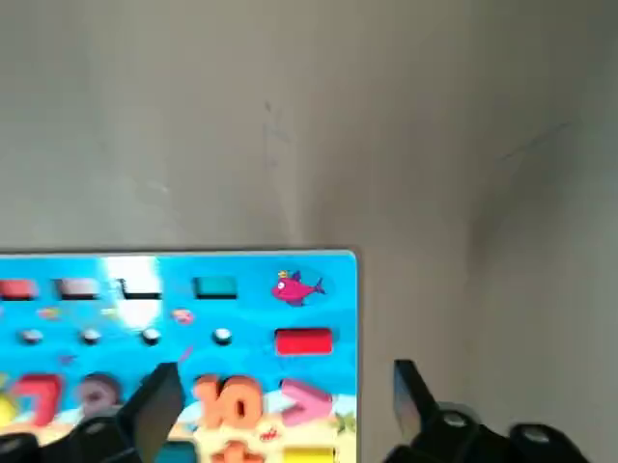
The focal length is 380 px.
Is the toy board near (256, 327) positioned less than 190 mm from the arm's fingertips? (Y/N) Y
